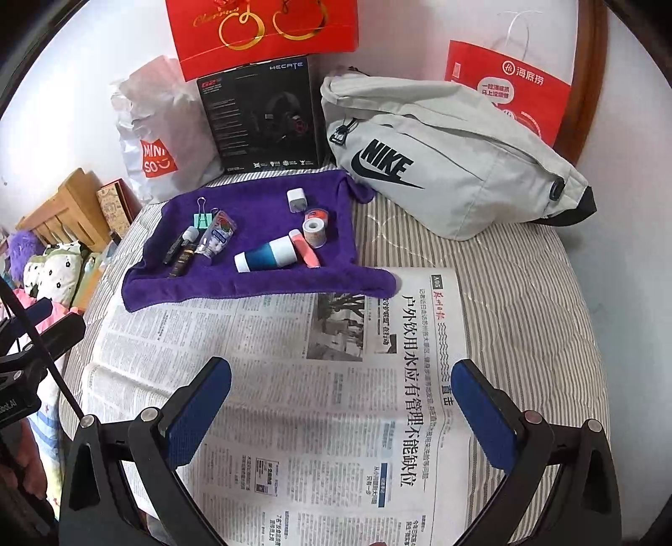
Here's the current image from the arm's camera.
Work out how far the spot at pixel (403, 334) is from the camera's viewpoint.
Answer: 10.8 in
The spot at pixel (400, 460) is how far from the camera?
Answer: 7.9 in
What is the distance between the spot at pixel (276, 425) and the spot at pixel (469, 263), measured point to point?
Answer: 12.4 in
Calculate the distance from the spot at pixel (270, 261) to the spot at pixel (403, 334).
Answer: 7.0 in
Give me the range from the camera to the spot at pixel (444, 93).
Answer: 10.3 in
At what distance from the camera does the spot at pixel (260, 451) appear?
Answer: 8.1 in
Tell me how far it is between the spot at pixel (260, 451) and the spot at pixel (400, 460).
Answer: 5.3 in
